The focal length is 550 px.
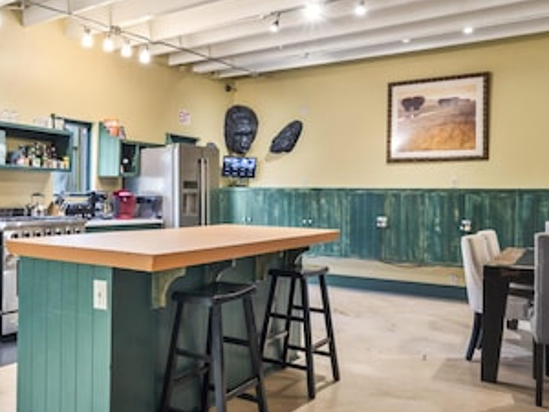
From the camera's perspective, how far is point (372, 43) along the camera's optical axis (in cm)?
692

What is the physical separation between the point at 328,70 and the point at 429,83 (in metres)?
1.32

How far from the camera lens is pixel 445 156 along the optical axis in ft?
24.4

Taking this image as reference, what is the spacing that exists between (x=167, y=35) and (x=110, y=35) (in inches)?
25.8

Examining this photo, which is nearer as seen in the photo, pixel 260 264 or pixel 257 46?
pixel 260 264

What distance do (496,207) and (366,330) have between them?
240cm

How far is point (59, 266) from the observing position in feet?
8.14

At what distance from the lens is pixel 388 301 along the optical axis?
699 cm

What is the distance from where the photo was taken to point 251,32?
20.7 feet

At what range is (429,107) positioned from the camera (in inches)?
295

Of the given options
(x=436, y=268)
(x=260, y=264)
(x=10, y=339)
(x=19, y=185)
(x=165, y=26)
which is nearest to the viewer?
(x=260, y=264)

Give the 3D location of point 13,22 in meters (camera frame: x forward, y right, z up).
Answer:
(5.07, -2.59, 1.84)

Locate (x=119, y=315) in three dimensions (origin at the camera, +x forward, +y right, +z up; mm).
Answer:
(2412, -693, -492)

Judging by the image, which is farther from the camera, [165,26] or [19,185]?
[165,26]

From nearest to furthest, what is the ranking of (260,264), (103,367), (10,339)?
1. (103,367)
2. (260,264)
3. (10,339)

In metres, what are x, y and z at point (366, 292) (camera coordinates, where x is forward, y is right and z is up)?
(7.56, 1.10, -1.08)

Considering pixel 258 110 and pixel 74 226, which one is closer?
pixel 74 226

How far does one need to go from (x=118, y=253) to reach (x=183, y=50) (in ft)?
16.2

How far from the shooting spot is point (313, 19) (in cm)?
596

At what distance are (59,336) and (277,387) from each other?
1641 millimetres

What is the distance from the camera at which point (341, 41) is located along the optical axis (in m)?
6.89

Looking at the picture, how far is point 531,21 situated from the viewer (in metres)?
6.52

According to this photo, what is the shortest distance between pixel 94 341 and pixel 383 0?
4.44 meters
